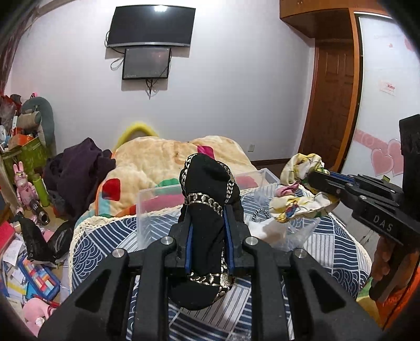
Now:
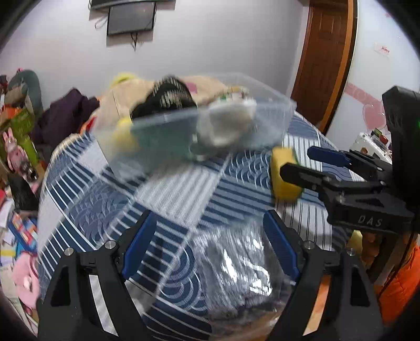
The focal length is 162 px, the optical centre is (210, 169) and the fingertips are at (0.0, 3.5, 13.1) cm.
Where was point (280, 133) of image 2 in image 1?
[303, 239]
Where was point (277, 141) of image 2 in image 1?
[299, 244]
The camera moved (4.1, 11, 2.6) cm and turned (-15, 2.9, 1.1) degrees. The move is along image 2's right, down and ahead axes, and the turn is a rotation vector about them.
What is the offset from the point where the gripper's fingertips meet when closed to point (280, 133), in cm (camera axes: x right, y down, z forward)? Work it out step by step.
Match in image 1: (303, 239)
Lens distortion: too large to triangulate
Depth ~ 22.8 cm
Right of the camera ~ 10.8 cm
Down from the camera ~ -5.6 cm
Offset = (right, down, depth) - fingertips = (10.8, -5.6, 22.8) - (0.0, 3.5, 13.1) = (10.8, -9.1, 9.7) cm
Is that point where the fingertips would close? no
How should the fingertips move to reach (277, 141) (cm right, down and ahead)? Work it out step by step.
Match in image 1: (299, 244)
Lens distortion: too large to triangulate
Depth ~ 24.0 cm
Right of the camera ~ 10.6 cm
Down from the camera ~ -4.5 cm
Offset = (right, down, depth) - fingertips = (10.6, -4.5, 24.0) - (0.0, 3.5, 13.1) = (10.6, -8.0, 10.9) cm
Is that point where the fingertips would close? no
